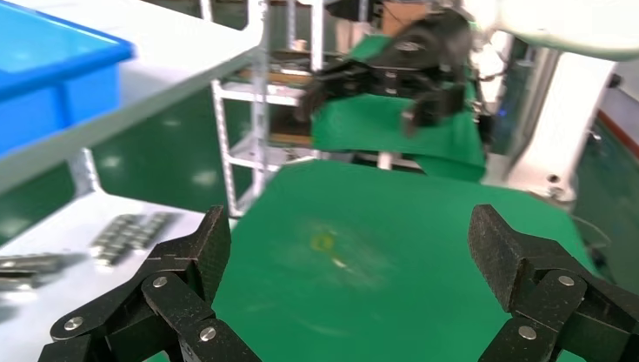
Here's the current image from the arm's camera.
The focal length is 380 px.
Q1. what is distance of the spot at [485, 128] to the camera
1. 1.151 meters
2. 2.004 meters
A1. 2.

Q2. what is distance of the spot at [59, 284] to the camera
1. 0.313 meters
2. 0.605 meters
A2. 2.

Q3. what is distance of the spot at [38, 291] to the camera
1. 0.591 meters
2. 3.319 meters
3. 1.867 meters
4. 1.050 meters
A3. 1.

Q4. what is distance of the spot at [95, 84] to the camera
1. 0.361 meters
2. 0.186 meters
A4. 1.

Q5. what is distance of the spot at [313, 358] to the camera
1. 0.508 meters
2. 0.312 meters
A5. 1.

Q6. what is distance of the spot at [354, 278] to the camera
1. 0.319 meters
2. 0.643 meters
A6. 2.

